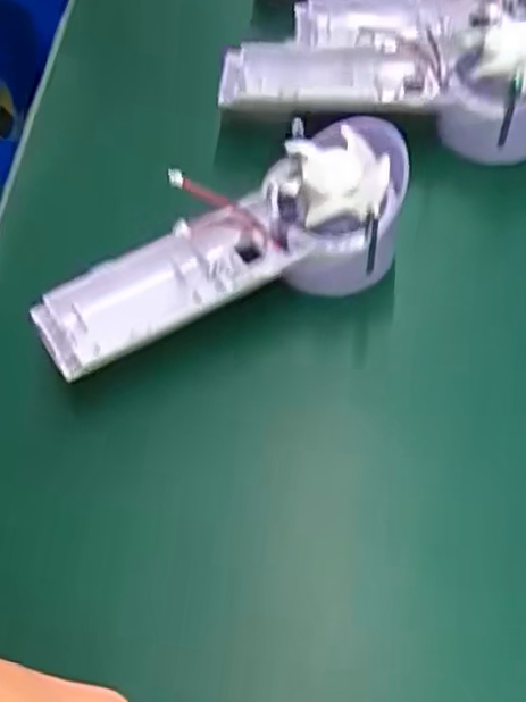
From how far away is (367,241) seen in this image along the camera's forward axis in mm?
348

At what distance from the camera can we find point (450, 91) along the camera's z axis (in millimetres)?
406

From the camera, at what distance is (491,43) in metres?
0.414

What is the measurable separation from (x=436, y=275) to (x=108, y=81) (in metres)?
1.217

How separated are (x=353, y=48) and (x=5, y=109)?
1149 millimetres

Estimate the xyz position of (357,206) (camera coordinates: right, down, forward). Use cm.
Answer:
(4.0, -6.0, 34.5)

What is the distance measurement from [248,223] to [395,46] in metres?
0.143

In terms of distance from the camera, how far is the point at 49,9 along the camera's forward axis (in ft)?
3.445

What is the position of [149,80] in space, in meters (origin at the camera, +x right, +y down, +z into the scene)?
(-0.212, -0.494, 1.524)

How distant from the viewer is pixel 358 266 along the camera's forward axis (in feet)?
1.172

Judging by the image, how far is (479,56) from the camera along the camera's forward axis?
41.1 centimetres

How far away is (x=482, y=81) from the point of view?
1.318ft

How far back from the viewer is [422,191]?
435mm

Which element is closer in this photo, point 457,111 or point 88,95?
point 457,111

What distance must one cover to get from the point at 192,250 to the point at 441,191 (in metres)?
0.151

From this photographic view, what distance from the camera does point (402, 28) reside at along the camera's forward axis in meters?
0.431

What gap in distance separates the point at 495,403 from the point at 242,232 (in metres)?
0.235

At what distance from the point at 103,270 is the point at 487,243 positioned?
218 millimetres

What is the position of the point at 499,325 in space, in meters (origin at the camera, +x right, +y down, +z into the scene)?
(0.140, -0.013, 0.474)
